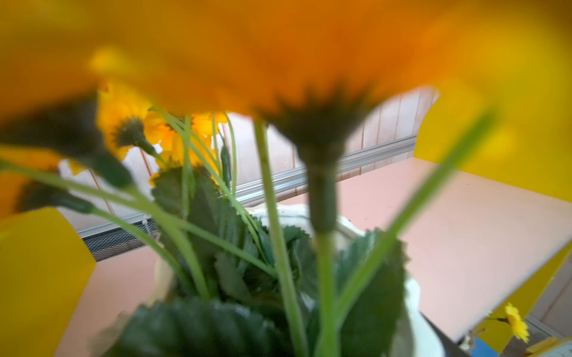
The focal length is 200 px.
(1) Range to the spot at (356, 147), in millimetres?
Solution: It's 511 millimetres away.
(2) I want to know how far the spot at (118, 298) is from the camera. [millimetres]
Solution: Depth: 166 millimetres.
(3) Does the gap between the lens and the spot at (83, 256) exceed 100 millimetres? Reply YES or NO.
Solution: YES
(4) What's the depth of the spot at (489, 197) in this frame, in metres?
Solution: Roughly 0.241 metres from the viewpoint.
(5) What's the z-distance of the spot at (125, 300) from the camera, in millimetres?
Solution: Close to 164 millimetres.
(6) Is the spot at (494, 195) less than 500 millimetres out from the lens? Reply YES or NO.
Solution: YES
